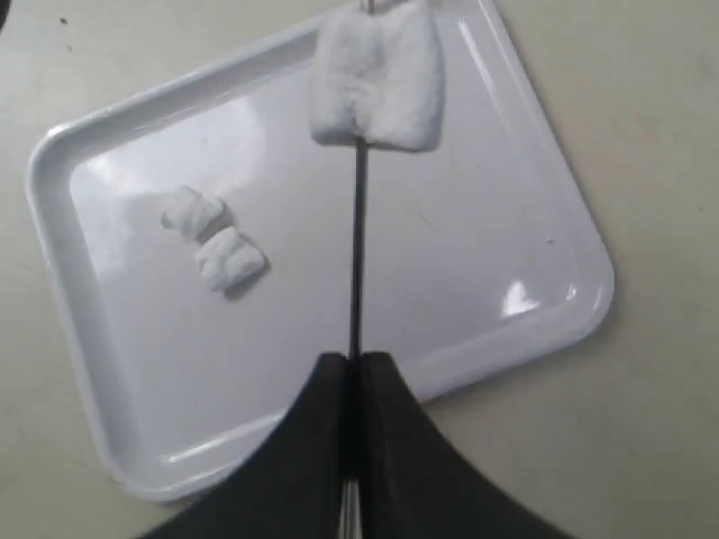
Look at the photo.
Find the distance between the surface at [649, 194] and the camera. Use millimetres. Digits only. 268
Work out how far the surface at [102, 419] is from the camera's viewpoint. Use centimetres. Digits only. 27.6
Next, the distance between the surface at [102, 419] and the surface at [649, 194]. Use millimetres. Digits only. 288
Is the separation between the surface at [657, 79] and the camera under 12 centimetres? No
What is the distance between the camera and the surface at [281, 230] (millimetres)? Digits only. 284
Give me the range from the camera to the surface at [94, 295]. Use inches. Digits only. 11.5
